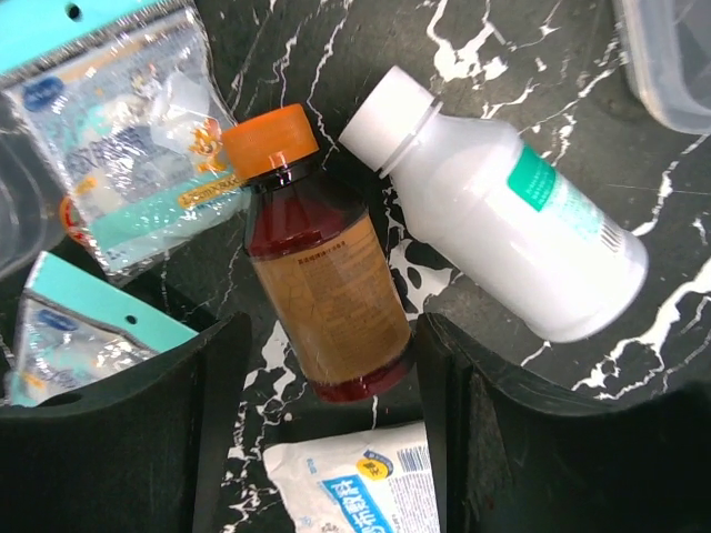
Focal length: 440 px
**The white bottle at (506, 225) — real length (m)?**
I'd put the white bottle at (506, 225) at 0.099m.

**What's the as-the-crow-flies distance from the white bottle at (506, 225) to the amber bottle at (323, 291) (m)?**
Estimated: 0.058m.

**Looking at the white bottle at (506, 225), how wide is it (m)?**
Probably around 0.041m.

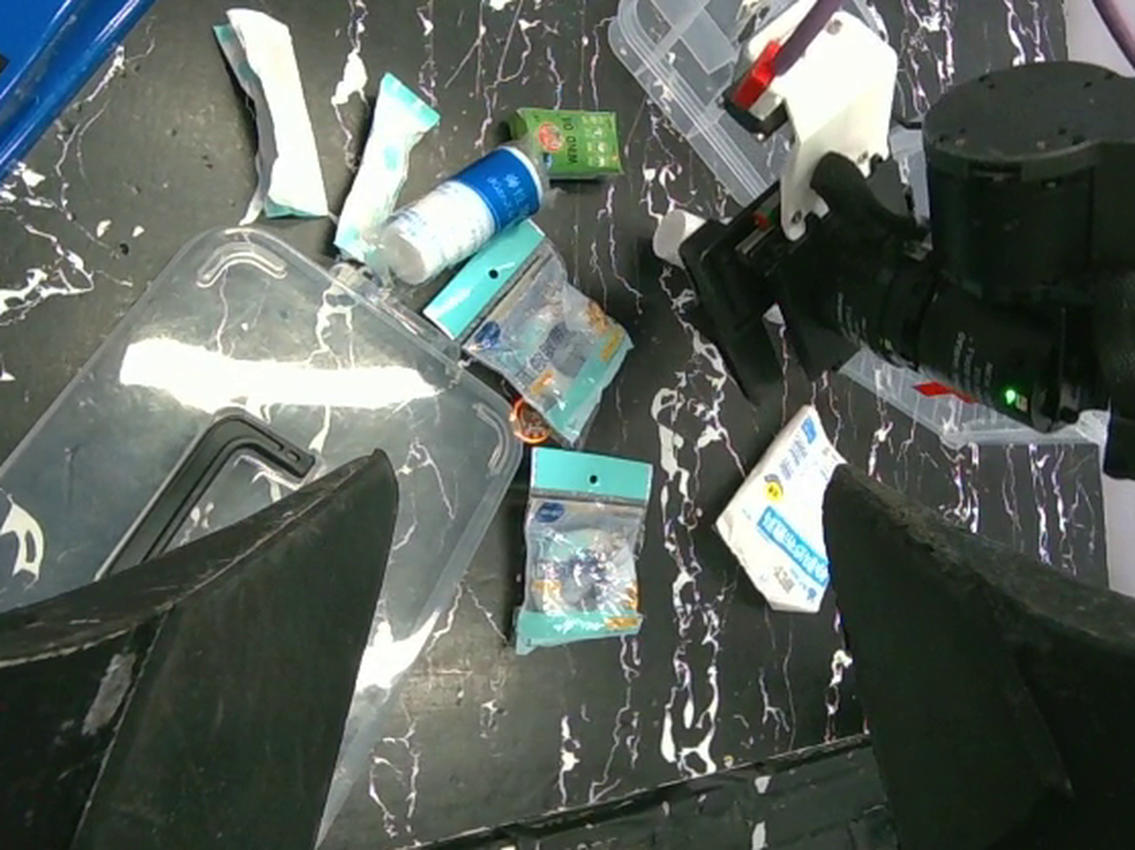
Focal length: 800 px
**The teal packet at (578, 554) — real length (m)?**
I'd put the teal packet at (578, 554) at 0.091m.

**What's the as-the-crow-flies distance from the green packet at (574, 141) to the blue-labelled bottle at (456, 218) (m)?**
Estimated: 0.093m.

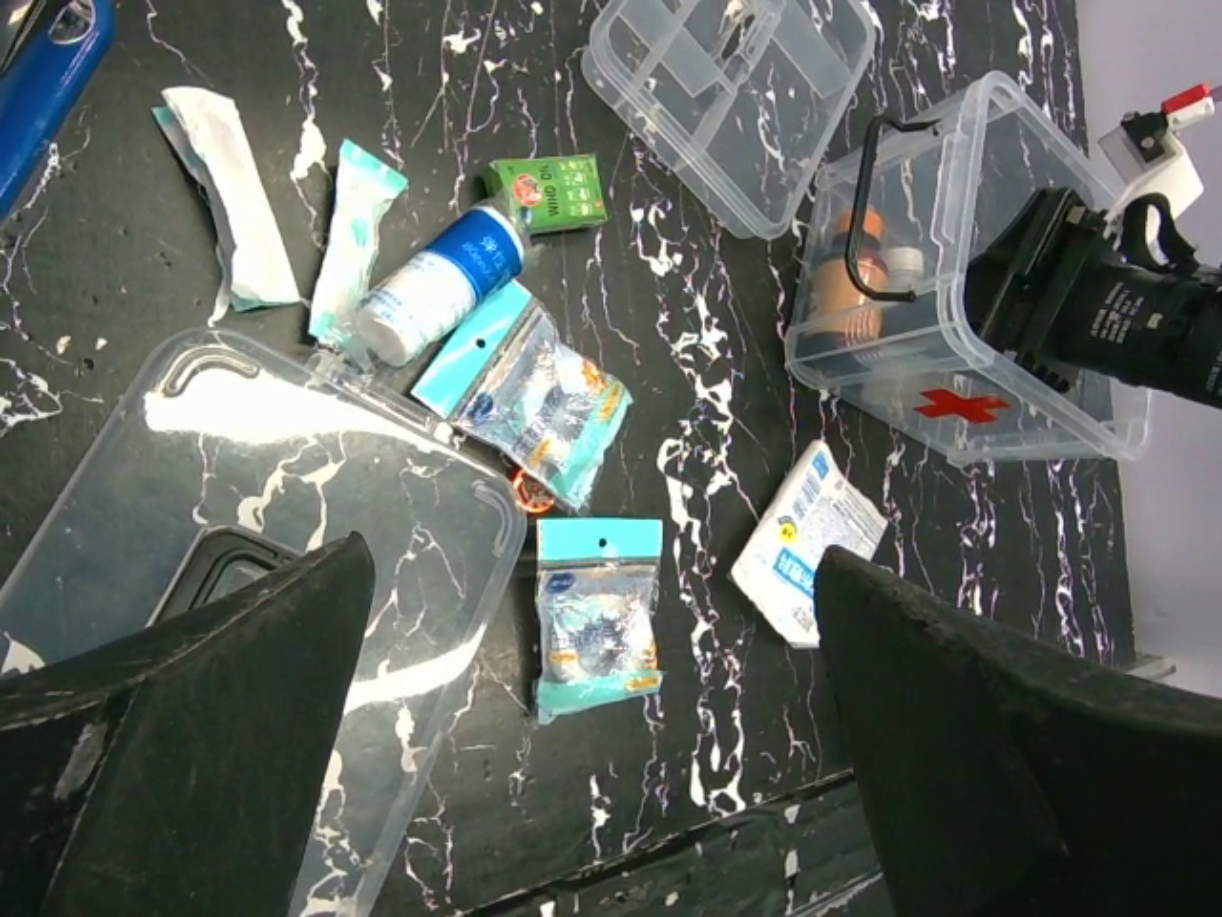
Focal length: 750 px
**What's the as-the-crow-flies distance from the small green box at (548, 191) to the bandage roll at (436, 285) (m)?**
Estimated: 0.087m.

